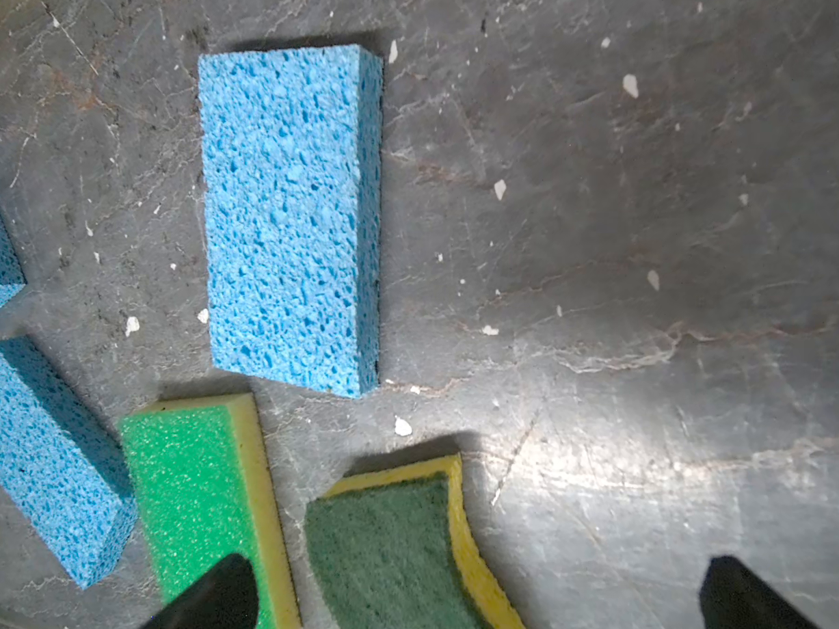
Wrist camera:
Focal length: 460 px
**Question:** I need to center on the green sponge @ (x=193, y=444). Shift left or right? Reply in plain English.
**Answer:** Relative to the end effector, the green sponge @ (x=193, y=444) falls on the left.

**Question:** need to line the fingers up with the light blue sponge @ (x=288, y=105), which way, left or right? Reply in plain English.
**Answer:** In this image, the light blue sponge @ (x=288, y=105) sits on the gripper's left.

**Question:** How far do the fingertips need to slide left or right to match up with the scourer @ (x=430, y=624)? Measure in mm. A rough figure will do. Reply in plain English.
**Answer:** The horizontal offset in the image from the tool tip to the scourer @ (x=430, y=624) is 17mm left.

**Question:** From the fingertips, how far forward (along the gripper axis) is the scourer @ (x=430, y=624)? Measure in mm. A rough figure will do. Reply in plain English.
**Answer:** The forward offset of the scourer @ (x=430, y=624) from the gripper's fingertips along the gripper's axis is 42mm.

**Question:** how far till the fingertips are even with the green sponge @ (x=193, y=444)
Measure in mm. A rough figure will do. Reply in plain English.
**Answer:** Moving straight along its axis, the tool tip reaches the level of the green sponge @ (x=193, y=444) after 100mm.

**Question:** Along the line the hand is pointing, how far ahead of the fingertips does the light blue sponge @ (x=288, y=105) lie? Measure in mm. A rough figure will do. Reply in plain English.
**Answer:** To be level with the light blue sponge @ (x=288, y=105), the gripper must still advance 123mm.

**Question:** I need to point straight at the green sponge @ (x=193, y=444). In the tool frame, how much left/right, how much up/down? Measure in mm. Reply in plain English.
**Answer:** To line the gripper up with the green sponge @ (x=193, y=444) in its own frame, it should move 127mm left and 55mm down.

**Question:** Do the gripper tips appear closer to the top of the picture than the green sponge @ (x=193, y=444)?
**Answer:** No.

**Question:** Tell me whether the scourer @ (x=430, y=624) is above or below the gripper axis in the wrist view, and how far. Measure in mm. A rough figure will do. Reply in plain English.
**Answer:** Relative to where the jaws point in the wrist view, the scourer @ (x=430, y=624) is 85mm down.

